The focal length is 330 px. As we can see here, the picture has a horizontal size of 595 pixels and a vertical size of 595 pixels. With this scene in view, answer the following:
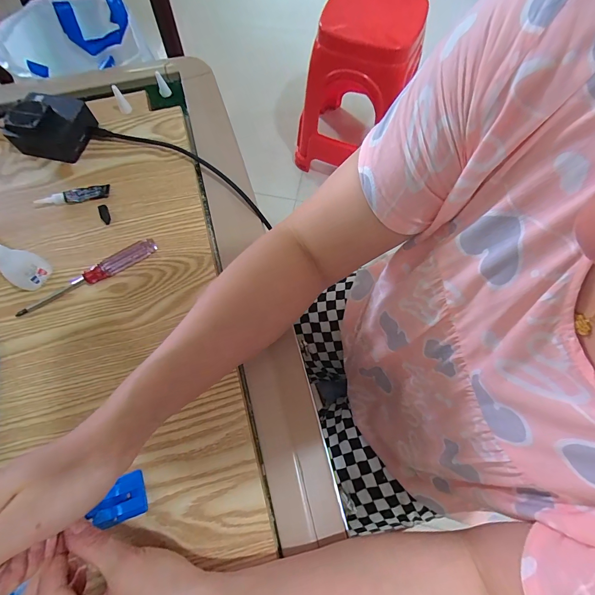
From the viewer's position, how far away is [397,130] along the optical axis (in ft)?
0.75

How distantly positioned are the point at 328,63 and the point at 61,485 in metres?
1.18

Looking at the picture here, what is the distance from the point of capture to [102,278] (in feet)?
1.17

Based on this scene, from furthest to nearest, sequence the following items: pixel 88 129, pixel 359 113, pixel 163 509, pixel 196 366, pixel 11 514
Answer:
pixel 359 113
pixel 88 129
pixel 163 509
pixel 196 366
pixel 11 514

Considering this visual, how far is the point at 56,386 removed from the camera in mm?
324

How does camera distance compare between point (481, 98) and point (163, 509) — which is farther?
point (163, 509)

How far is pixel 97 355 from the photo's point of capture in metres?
0.33

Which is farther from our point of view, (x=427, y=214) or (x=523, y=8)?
(x=427, y=214)

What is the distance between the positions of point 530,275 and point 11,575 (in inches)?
13.33

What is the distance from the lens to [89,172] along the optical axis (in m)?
0.41

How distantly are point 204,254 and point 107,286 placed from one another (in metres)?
0.11

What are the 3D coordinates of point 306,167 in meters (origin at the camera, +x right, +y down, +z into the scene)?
(0.036, -0.529, 1.356)

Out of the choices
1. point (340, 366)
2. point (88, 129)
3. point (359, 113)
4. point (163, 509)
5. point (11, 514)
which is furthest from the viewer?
point (359, 113)

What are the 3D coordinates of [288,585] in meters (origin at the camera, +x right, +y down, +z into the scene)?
(-0.007, 0.201, 0.232)

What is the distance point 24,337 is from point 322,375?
0.43m

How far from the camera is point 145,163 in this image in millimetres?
418

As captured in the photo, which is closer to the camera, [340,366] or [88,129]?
[88,129]

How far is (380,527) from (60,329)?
19.23 inches

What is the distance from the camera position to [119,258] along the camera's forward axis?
1.175 ft

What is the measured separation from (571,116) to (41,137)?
0.51 m

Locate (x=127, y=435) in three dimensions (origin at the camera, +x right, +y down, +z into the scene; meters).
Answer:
(-0.108, 0.088, 0.211)

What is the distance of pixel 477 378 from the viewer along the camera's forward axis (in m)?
0.27

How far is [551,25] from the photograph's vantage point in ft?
0.53
